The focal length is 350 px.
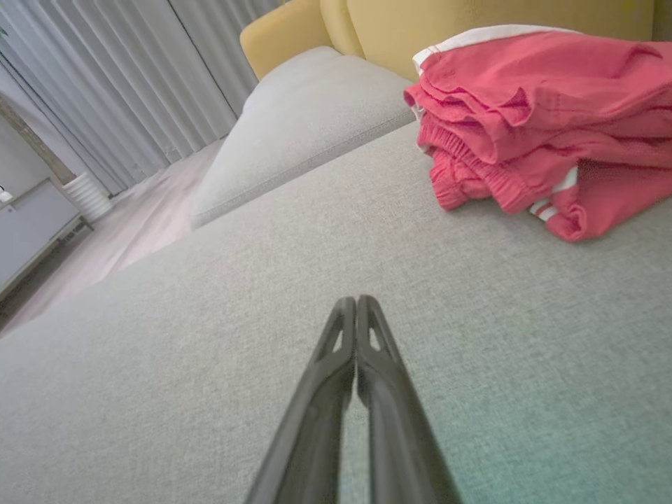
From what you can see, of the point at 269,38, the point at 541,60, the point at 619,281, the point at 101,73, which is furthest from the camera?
the point at 101,73

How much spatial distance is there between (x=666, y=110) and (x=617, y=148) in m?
0.03

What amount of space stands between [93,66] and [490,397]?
428.5 cm

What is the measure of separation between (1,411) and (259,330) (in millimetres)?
286

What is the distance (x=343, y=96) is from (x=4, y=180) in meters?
3.23

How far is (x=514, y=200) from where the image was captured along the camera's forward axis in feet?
0.61

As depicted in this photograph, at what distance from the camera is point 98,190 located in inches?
128.96

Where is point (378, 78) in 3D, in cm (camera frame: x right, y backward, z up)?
(9.9, -82.1, 39.8)

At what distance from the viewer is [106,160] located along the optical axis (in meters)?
3.76

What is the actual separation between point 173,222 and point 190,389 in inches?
80.35

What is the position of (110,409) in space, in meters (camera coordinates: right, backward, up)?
(-0.158, -0.237, -0.110)

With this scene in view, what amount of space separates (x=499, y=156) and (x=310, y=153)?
20.33 inches

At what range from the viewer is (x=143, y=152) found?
3.77 meters

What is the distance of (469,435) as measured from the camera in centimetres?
13.5

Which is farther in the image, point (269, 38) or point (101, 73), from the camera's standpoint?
point (101, 73)

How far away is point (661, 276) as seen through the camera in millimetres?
147

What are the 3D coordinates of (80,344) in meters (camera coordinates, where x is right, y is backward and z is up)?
(-0.245, -0.331, -0.089)

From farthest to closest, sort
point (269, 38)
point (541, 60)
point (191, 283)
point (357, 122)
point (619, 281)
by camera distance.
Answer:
point (269, 38)
point (357, 122)
point (191, 283)
point (541, 60)
point (619, 281)

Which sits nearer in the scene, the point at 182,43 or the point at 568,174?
the point at 568,174

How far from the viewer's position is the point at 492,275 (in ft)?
0.61

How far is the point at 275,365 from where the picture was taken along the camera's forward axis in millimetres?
201

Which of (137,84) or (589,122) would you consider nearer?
(589,122)

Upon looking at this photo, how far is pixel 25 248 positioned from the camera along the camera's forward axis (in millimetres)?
2342
